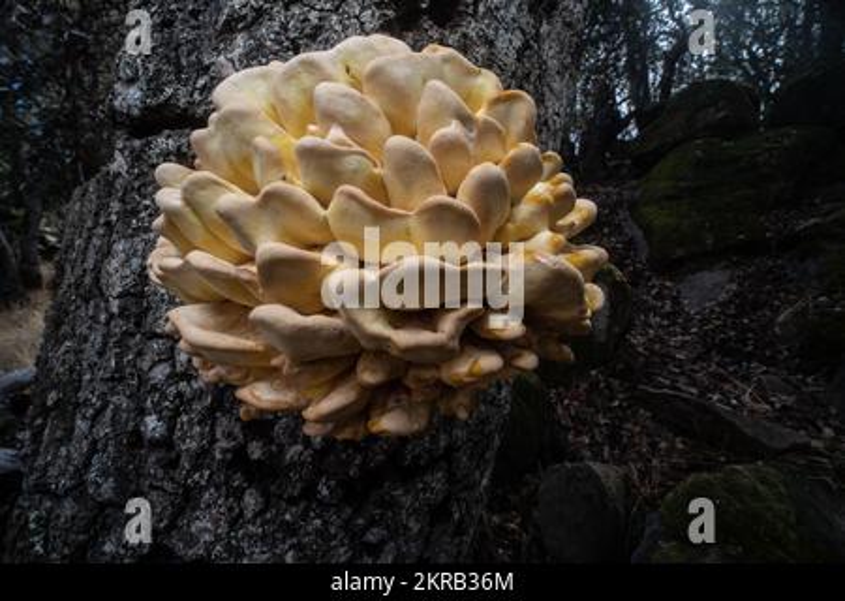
Prompt: Let me know the depth of the mossy rock at [723, 190]. Report lengths in meters. Tell me briefly.
Response: It's about 4.41 m away.

Prompt: Can you tell how far pixel [256, 429] is from the camera in meters? Tell me briefly.
Response: Depth: 1.55 m.

Prompt: Compute the depth of pixel [171, 30] in camera coordinates. Report lengths in meters. Tell me briefly.
Response: Its depth is about 1.64 m.

Prompt: At what distance from the camera does pixel [706, 354] appear in meters? Tell me briefly.
Response: Around 3.51 m.

